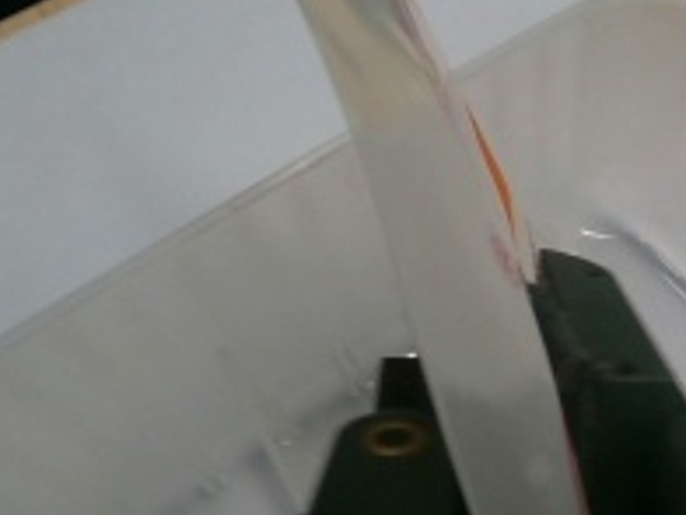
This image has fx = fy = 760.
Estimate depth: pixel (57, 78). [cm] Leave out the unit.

33.9

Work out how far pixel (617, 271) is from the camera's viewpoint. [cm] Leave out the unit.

24.2

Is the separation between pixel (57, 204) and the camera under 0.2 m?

no

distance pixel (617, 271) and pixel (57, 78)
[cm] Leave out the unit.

24.3

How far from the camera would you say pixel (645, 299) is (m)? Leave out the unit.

0.235

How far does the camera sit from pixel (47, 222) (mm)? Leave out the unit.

298

